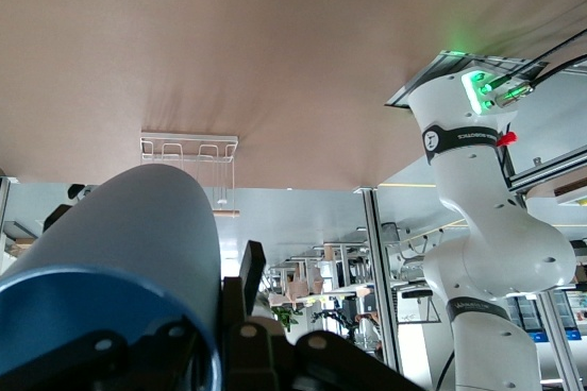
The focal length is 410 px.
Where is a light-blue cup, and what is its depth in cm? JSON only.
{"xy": [127, 265], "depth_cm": 11.9}
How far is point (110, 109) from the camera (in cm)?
86.2
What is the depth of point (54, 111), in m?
0.85
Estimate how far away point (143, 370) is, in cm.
9.5
